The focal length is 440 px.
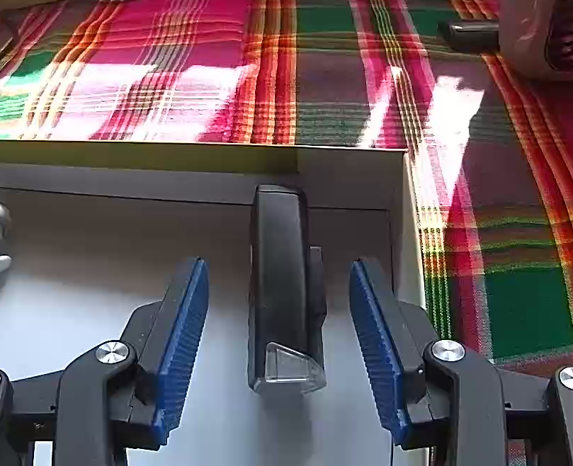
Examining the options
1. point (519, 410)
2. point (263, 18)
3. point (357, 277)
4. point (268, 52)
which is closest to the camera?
point (519, 410)

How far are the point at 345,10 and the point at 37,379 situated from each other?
267mm

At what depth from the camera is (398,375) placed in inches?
3.07

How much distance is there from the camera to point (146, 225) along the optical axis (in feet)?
0.563

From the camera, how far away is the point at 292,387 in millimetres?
120

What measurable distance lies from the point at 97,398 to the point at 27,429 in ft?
0.062

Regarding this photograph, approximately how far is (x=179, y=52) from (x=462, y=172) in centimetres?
17.4

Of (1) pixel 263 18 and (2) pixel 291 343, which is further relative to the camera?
(1) pixel 263 18

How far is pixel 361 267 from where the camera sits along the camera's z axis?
0.117 meters

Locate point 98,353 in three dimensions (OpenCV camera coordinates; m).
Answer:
(-0.037, 0.026, 0.080)

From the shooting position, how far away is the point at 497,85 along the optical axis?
0.692 feet

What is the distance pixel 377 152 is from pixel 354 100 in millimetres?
75

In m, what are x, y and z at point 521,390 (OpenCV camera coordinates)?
(0.047, 0.034, 0.076)

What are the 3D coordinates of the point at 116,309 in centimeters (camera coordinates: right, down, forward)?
(-6.3, 3.0, 15.3)

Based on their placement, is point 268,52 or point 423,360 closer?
point 423,360

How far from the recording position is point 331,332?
0.480 feet

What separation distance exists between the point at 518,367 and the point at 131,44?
27.2cm

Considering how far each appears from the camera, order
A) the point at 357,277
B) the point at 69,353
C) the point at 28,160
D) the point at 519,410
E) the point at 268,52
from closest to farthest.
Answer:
the point at 519,410 → the point at 357,277 → the point at 69,353 → the point at 28,160 → the point at 268,52

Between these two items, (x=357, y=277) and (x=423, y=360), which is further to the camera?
(x=357, y=277)

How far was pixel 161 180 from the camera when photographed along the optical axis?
16.6 centimetres

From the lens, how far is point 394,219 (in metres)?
0.157

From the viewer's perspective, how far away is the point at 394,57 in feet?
0.739

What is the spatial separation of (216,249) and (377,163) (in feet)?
0.223
